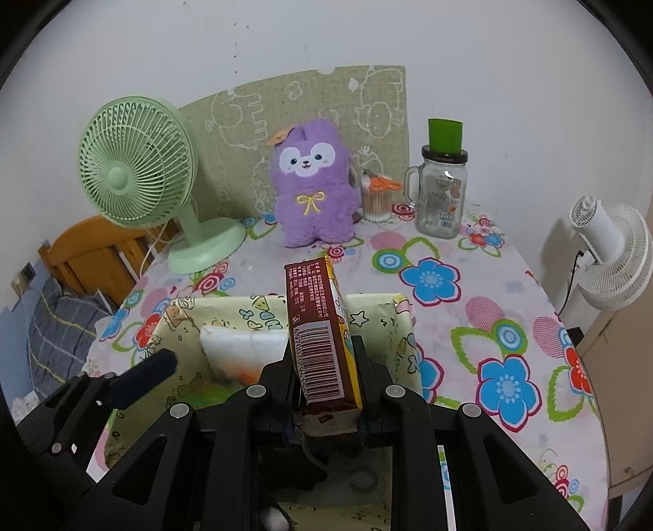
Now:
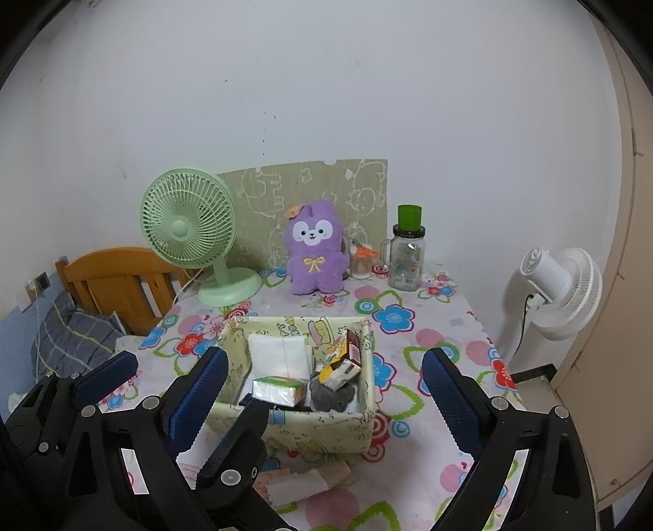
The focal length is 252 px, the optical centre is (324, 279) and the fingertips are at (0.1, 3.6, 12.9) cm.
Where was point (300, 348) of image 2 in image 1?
[281, 350]
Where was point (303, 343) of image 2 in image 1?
[286, 343]
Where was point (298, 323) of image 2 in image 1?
[276, 308]
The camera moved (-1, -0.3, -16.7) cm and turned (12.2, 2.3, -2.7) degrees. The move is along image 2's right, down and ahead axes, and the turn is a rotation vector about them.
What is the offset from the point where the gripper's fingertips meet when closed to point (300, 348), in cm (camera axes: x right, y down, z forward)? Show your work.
Same point in image 1: (281, 350)
Lens distortion: small
With the camera's turn undone = (281, 350) rotated by (-12.2, -2.3, 2.7) degrees = (261, 411)
Disparity in y = 411 - 348 = 63 px
Pixels from centre = 411 - 279 = 132 px
Depth = (focal length * move down - pixels from centre * move ahead) / disparity = (252 * (-0.3) - 132 * (-16.7)) / 63 = (-75.6 - (-2204.4)) / 63 = 2128.8 / 63 = 33.8 cm
Right of the camera: about -3.3 cm
Down from the camera: about 9.4 cm
Offset = (right, down, depth) - fingertips = (-3.3, 9.4, 33.8) - (0.1, 3.6, 12.9) = (-3.4, 5.8, 20.9) cm
Is that point where the fingertips would close? no
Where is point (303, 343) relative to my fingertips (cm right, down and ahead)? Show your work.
Same point in image 1: (286, 343)
Lens distortion: small
With the camera's turn undone = (286, 343) rotated by (-12.2, -2.3, 2.7) degrees = (267, 403)
Disparity in y = 403 - 343 = 60 px
Pixels from centre = 403 - 279 = 124 px
Depth = (focal length * move down - pixels from centre * move ahead) / disparity = (252 * (-0.3) - 124 * (-16.7)) / 60 = (-75.6 - (-2070.8)) / 60 = 1995.2 / 60 = 33.3 cm
Right of the camera: about -2.8 cm
Down from the camera: about 8.6 cm
Offset = (right, down, depth) - fingertips = (-2.8, 8.6, 33.3) - (0.1, 3.6, 12.9) = (-2.9, 5.0, 20.4) cm
Is that point where the fingertips would close? no
